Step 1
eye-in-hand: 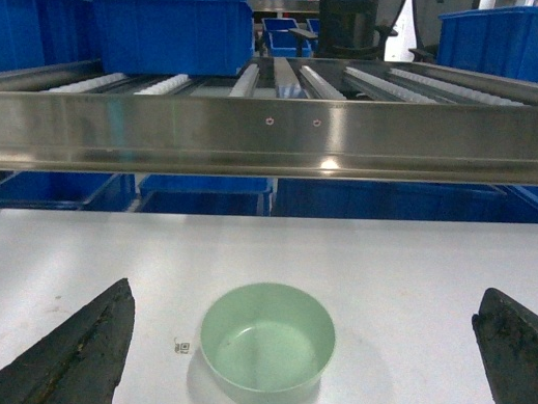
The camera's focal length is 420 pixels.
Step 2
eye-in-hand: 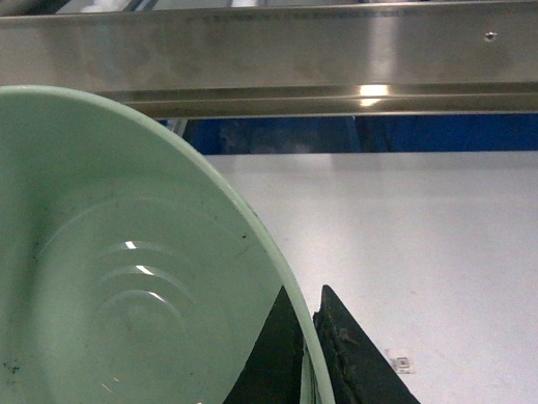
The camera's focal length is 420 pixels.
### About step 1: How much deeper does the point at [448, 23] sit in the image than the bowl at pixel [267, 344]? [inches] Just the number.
34.5

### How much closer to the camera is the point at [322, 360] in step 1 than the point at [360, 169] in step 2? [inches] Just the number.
3.8

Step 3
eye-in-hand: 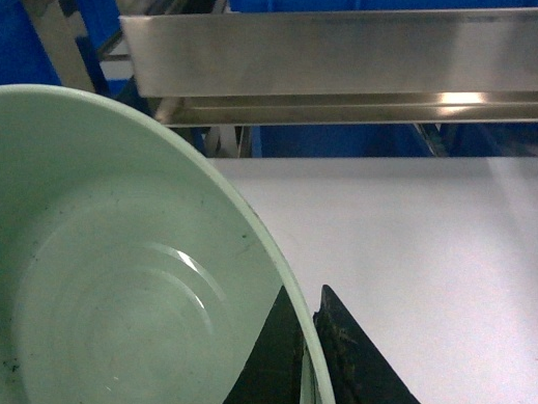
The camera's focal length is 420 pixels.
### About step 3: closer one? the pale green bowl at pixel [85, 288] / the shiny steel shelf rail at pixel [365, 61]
pale green bowl

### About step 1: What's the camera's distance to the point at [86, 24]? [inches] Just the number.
40.4

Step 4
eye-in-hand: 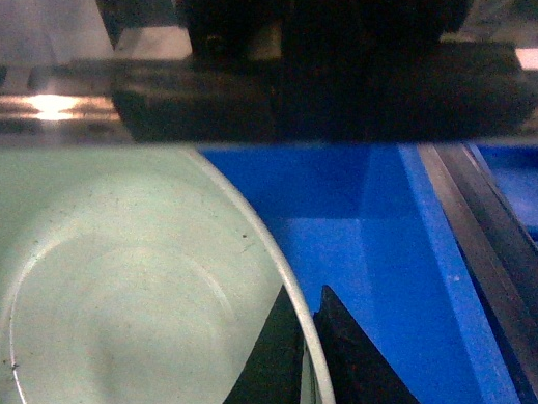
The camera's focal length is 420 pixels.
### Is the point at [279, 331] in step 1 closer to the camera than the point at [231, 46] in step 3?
no

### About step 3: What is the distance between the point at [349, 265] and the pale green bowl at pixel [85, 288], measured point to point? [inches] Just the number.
11.8

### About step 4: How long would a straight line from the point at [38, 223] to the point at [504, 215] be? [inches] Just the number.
20.7

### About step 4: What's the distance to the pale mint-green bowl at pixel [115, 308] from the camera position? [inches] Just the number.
4.5

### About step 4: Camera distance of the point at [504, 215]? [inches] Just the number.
19.9

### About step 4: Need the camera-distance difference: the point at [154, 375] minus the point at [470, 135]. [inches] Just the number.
1.8

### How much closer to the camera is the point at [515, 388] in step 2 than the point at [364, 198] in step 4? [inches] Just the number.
7.8

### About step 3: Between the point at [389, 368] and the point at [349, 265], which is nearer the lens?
point at [389, 368]

